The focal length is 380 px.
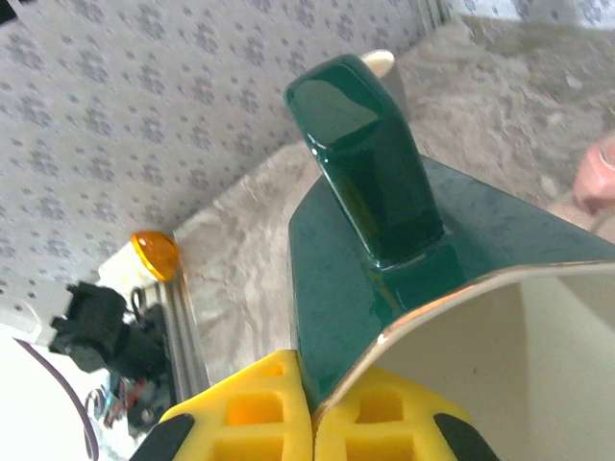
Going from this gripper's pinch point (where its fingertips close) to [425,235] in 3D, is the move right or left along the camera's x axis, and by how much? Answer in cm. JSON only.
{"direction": "right", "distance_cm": 2.0}

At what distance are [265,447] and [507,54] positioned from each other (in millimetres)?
682

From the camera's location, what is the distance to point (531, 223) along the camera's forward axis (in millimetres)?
71

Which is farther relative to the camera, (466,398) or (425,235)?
(466,398)

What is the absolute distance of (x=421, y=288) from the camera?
2.44 inches

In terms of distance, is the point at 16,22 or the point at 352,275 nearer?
the point at 352,275

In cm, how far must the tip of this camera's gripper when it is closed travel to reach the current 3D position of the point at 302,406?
2.8

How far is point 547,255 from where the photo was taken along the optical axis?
0.202ft

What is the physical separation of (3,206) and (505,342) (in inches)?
31.08

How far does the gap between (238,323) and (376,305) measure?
0.461 metres

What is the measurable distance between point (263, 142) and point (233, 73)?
146mm

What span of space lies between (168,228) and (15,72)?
1.165 ft

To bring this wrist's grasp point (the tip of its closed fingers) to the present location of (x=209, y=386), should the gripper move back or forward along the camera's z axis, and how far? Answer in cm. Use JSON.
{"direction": "forward", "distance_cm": 36.6}

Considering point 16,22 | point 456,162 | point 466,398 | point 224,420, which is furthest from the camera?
point 16,22

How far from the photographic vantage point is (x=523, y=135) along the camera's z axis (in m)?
0.463

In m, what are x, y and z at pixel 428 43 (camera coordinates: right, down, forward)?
(0.229, -0.360, 0.716)

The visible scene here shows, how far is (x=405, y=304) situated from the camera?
0.061m

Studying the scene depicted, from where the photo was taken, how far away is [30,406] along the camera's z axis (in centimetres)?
60.3

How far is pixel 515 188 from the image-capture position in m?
0.422

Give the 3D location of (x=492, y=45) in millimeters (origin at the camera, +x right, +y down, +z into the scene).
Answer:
(302, -305, 611)

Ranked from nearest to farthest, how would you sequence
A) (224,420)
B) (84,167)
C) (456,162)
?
1. (224,420)
2. (456,162)
3. (84,167)

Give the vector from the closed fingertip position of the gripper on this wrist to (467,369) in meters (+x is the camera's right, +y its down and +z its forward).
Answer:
(0.047, 0.006, 0.019)

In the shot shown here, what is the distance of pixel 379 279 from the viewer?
2.73 inches

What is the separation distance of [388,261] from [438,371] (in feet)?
0.203

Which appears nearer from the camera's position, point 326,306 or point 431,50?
point 326,306

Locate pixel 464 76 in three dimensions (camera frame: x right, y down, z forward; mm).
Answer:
(249, -248, 596)

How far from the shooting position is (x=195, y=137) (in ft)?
2.326
